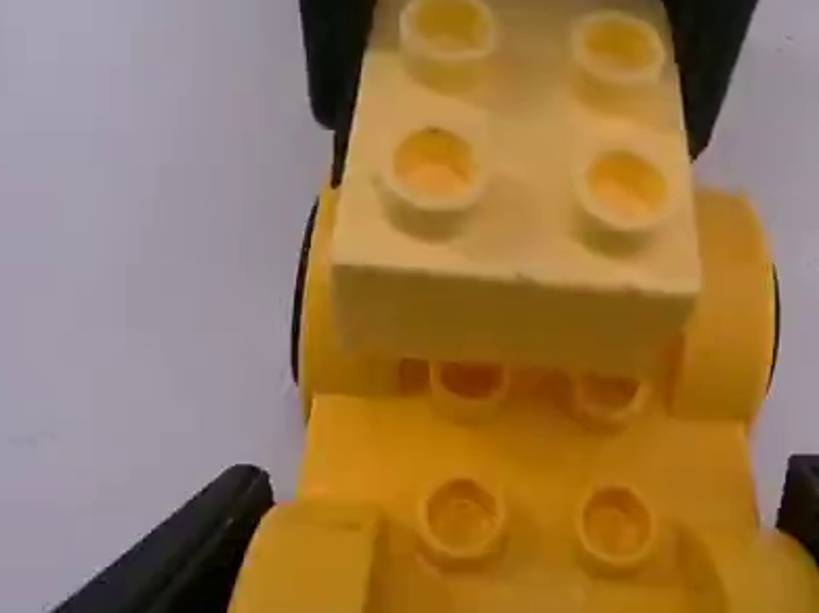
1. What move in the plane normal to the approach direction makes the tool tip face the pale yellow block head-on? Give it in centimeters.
Pointing the fingers straight at the pale yellow block calls for a shift of 0.1 cm left and 4.5 cm up.
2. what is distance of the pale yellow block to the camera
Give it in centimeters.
In camera coordinates, the pale yellow block has a depth of 7.7 cm.
